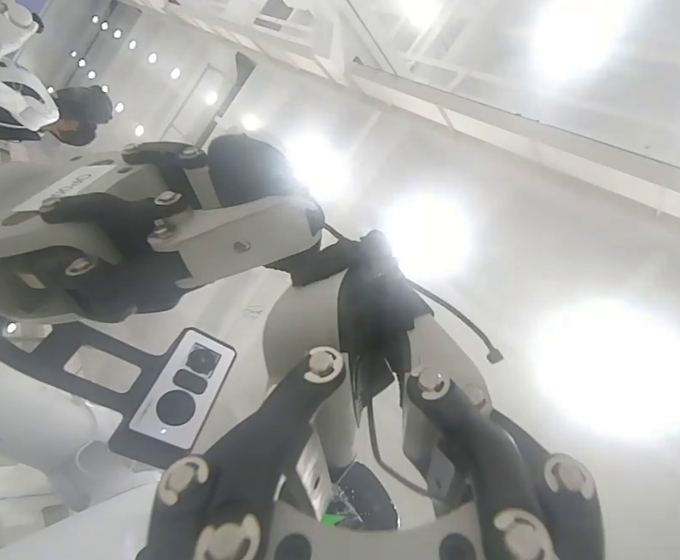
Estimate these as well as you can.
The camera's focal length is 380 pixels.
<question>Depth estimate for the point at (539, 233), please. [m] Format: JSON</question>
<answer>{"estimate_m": 4.4}</answer>
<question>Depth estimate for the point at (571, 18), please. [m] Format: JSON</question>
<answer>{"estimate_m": 4.3}</answer>
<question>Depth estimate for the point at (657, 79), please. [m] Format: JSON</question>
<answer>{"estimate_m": 3.7}</answer>
